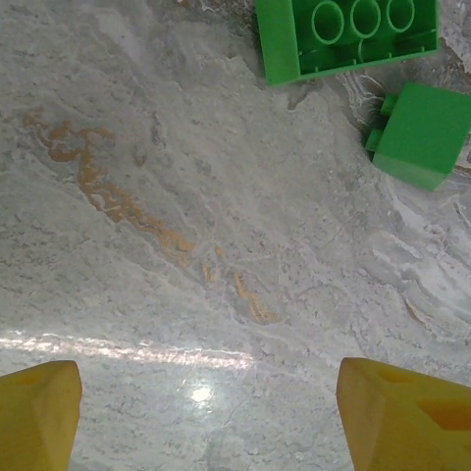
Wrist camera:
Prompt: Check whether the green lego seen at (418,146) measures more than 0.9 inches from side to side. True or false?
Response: true

